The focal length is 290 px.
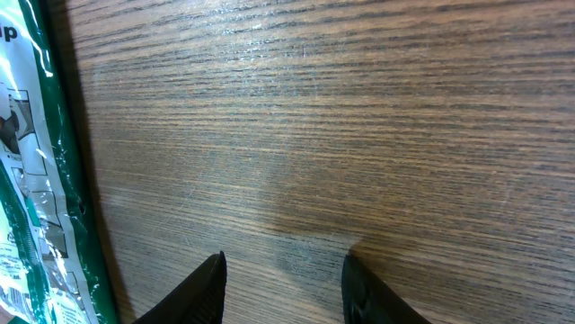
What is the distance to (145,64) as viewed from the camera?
0.105 m

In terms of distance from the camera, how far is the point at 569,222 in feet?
0.216

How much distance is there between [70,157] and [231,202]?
0.084m

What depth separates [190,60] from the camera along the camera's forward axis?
96 millimetres

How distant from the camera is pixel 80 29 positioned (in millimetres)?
114

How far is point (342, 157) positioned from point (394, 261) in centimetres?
3.6

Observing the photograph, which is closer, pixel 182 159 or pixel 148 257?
pixel 182 159

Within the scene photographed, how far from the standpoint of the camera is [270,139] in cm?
9.3

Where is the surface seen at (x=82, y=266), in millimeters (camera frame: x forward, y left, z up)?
(151, 106, -55)

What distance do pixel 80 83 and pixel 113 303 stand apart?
0.134 metres

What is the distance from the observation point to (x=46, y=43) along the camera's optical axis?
0.372 ft

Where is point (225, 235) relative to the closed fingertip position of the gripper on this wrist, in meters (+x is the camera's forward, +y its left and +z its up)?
(0.021, 0.023, 0.005)

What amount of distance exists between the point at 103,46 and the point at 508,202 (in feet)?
0.463

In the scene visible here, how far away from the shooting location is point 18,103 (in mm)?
124

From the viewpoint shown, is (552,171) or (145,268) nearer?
(552,171)

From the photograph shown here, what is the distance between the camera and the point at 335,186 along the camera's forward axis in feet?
0.290

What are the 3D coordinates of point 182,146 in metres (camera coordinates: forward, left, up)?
(0.110, 0.038, 0.006)

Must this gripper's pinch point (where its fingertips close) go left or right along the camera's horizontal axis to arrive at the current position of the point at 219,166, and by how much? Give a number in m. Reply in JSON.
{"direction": "left", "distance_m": 0.023}

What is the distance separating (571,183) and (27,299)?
0.298 m

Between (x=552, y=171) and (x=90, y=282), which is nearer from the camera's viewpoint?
(x=552, y=171)

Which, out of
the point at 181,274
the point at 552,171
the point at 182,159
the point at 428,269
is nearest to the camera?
the point at 552,171

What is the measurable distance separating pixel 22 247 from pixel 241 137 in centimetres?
18.9

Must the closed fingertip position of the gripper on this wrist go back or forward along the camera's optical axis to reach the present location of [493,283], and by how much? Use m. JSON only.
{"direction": "back", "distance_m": 0.017}

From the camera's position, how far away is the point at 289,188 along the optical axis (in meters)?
0.096

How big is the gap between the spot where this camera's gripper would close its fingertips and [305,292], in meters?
0.020

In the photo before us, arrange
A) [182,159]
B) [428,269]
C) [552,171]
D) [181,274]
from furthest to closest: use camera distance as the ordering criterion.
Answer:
[181,274]
[182,159]
[428,269]
[552,171]

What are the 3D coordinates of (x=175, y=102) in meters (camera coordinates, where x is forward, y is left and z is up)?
(0.104, 0.039, 0.021)
